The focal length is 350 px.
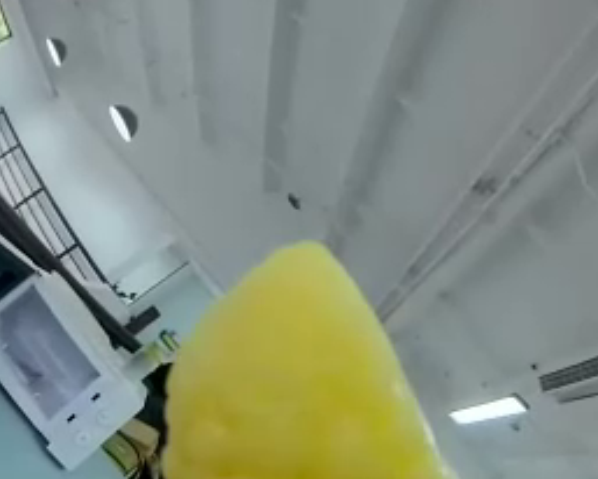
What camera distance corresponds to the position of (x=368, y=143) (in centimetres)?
339.4

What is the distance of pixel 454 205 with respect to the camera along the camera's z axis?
8.796ft

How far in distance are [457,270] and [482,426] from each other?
2.052 meters

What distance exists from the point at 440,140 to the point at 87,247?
4950mm

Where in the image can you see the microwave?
(3, 322)

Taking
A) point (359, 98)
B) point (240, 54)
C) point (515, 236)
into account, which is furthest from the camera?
point (240, 54)

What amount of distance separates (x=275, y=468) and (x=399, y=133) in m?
3.342

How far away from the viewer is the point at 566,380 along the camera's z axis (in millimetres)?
1819

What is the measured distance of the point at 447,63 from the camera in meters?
2.400

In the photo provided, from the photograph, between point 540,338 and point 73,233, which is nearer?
point 540,338

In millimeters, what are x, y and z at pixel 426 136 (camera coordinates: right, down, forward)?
(1049, -906, 2874)

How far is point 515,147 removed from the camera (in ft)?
6.908

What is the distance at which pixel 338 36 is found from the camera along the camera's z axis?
3.115 m

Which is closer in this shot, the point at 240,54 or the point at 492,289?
the point at 492,289

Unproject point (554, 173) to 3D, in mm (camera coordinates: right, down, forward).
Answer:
(1579, -492, 1907)

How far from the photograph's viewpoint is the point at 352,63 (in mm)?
3161

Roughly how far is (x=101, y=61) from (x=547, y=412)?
315.97 inches

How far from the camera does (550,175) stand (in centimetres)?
192.6
